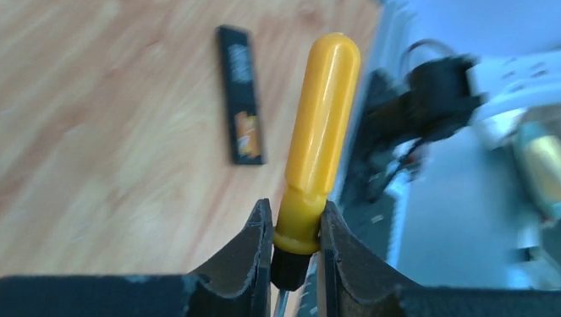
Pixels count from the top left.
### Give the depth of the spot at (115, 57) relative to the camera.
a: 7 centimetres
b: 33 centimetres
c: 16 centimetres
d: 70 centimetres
b

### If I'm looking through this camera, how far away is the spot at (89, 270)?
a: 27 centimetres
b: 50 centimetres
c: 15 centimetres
a

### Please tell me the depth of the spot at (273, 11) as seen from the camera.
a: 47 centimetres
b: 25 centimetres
a

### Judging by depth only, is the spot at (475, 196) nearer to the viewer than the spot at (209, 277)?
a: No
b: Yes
a

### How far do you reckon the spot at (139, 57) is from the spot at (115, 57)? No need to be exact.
2 centimetres

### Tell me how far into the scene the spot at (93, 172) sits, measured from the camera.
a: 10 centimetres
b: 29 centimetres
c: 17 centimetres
b

